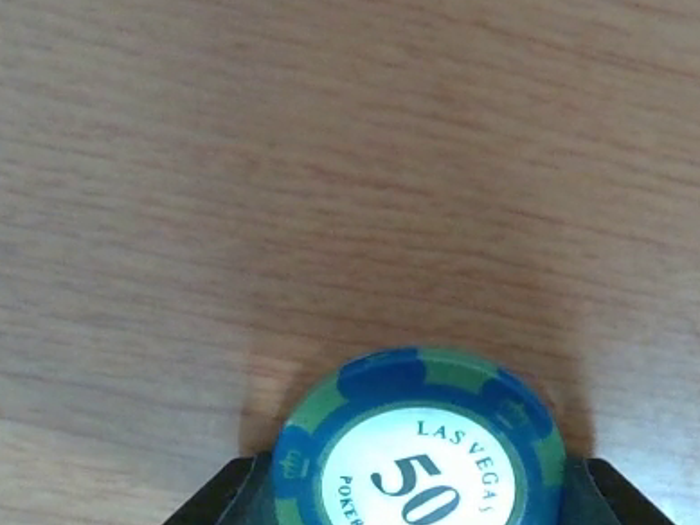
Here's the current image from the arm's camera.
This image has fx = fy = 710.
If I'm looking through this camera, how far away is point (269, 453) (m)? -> I'd say 0.091 m.
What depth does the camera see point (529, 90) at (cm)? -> 7.8 cm, roughly.
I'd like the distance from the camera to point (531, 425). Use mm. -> It's roughly 82 mm from the lens.
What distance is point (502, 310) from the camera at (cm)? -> That's 8.7 cm.
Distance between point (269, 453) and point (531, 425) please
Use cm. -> Close to 3.3 cm.
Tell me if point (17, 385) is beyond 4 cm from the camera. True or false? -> true
